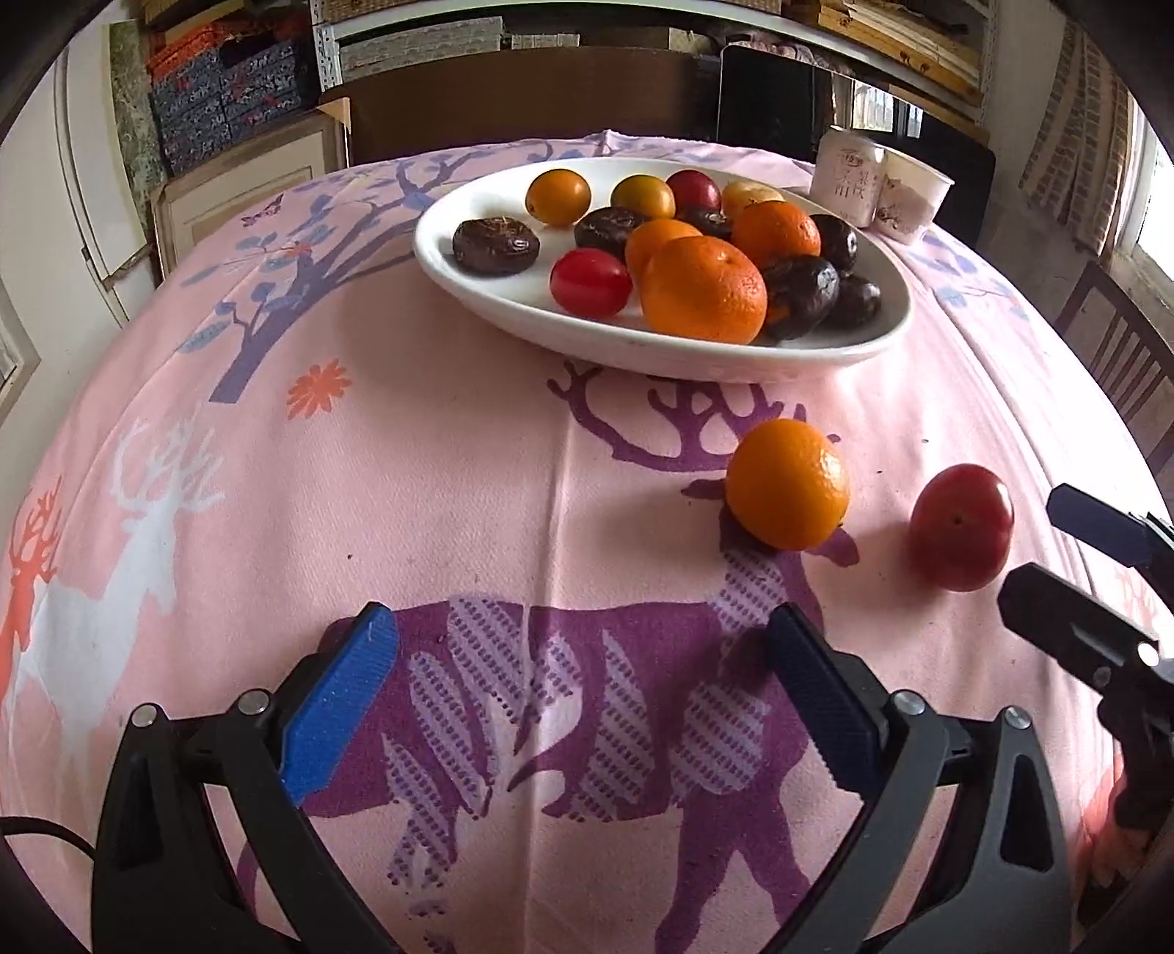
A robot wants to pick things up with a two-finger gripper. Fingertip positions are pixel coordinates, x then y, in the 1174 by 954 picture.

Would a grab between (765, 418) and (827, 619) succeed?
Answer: No

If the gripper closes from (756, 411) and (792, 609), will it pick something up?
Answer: No

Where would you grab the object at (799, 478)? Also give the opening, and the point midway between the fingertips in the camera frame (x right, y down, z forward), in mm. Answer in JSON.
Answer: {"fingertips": [[665, 492], [871, 529]], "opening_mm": 68, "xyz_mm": [57, 8, 124]}

